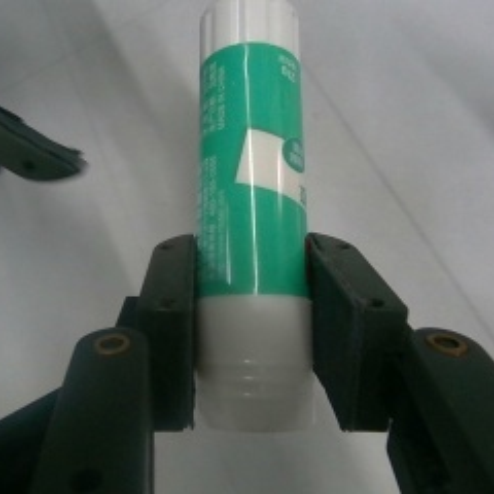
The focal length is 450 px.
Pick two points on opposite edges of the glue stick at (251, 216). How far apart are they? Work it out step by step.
Real size ≈ 2.0 cm
Opposite edges: (198, 216), (305, 216)
Size in pixels = 305 - 198 = 107 px
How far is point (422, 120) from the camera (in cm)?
16.3
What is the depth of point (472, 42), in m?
0.17
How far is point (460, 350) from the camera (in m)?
0.07
